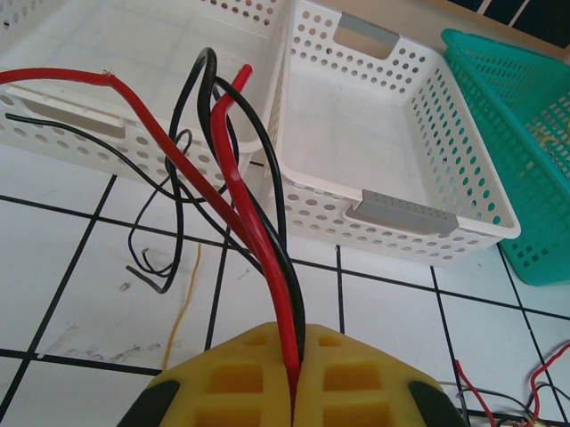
**Please compare the surface at (475, 318) and the surface at (391, 159) and say which is nearer to the camera. Answer in JSON.**
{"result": "surface at (475, 318)"}

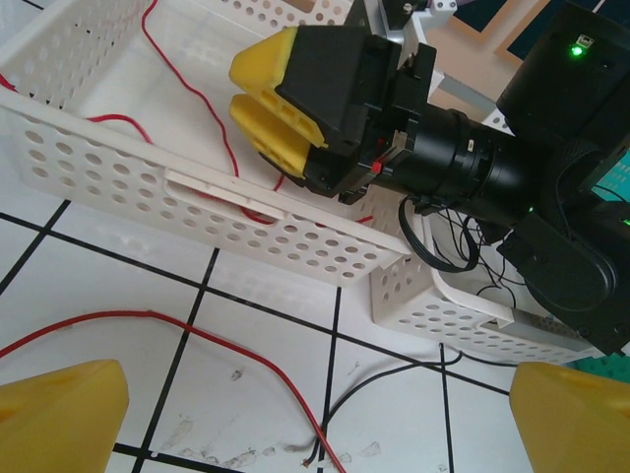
**Please compare the surface at (360, 187) and the surface at (228, 262) and say which is nearer to the camera. Answer in JSON.**
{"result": "surface at (360, 187)"}

